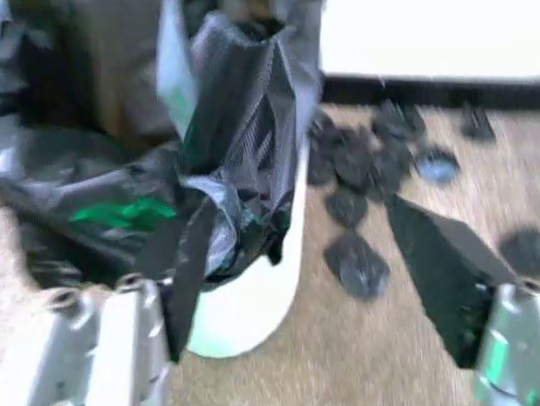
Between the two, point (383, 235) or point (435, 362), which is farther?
point (383, 235)

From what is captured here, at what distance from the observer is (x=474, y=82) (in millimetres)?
507

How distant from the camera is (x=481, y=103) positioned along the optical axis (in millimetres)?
520

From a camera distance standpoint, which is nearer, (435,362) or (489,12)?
(435,362)

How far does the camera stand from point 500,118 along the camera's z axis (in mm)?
490

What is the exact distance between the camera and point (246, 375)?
1.121 ft

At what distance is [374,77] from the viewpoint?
0.543 m

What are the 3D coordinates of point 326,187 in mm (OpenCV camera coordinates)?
(90, -19, 482)

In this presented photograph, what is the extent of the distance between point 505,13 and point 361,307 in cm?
37.9

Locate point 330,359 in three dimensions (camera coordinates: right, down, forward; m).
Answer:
(0.069, 0.135, 0.343)

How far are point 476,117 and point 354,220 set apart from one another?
0.859 ft

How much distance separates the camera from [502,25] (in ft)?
1.448

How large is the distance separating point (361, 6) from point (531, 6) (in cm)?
22.8

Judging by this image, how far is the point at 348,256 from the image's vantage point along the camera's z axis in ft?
1.347

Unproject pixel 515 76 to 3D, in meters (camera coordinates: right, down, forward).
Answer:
(0.402, -0.155, 0.489)

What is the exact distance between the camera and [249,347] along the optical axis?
35.0 cm

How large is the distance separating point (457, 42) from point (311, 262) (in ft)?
1.152

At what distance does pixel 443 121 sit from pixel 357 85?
0.154 m

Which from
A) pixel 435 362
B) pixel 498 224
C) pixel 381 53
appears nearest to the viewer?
pixel 435 362

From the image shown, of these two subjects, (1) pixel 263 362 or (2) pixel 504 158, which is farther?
(2) pixel 504 158

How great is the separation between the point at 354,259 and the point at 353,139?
0.578 ft

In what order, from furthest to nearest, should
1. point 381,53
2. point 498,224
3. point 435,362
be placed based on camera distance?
point 381,53 → point 498,224 → point 435,362

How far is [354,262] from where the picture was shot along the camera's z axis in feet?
1.329
